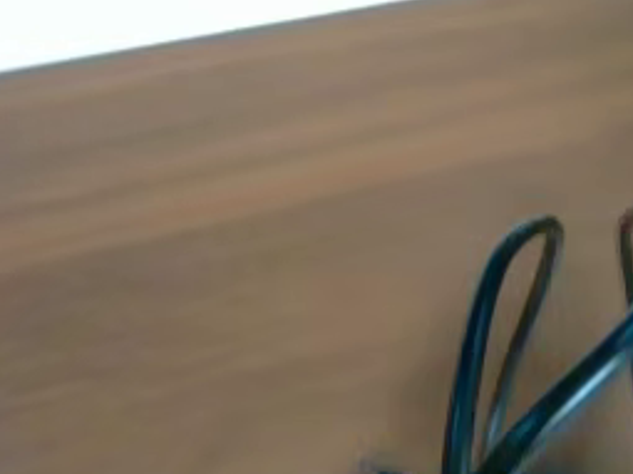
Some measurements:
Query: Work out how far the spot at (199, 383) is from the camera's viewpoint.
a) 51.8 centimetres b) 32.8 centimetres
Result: a
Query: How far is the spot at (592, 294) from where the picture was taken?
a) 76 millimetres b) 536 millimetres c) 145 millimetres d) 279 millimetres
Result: b
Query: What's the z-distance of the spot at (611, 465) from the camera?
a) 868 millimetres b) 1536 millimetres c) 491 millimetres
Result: c
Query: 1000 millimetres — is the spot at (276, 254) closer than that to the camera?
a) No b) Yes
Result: b
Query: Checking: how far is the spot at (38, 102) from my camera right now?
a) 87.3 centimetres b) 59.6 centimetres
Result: b
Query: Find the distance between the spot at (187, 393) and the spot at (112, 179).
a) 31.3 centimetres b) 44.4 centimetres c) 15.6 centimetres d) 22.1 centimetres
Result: c
